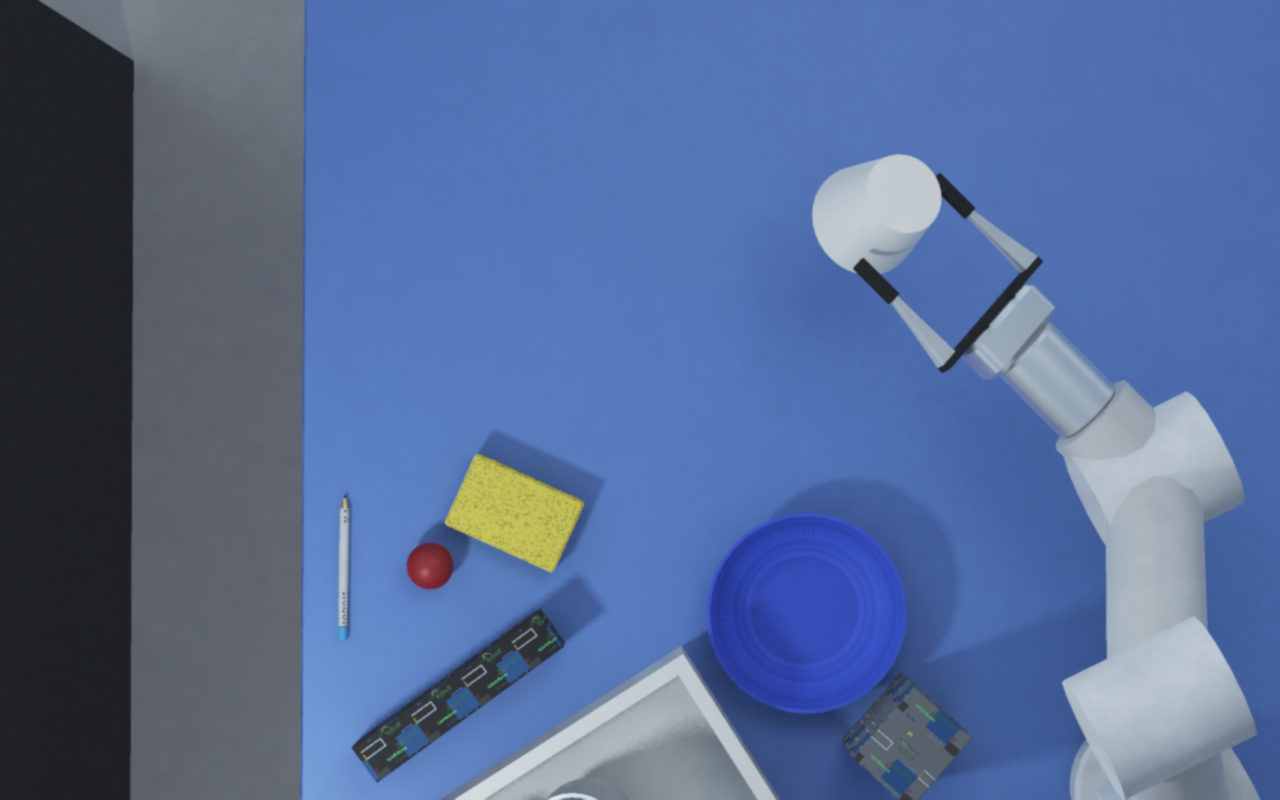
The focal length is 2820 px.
> What width must the gripper clear to close on the sponge @ (514, 512)?
[A] 21 cm
[B] 7 cm
[C] 10 cm
[D] 14 cm
B
> Give an estimate of the overall length of the sponge @ (514, 512).
[A] 10 cm
[B] 5 cm
[C] 2 cm
A
> Before the grasp: does the bowl @ (806, 613) fit within a 7.9 cm grip aperture?
[A] No
[B] Yes
A
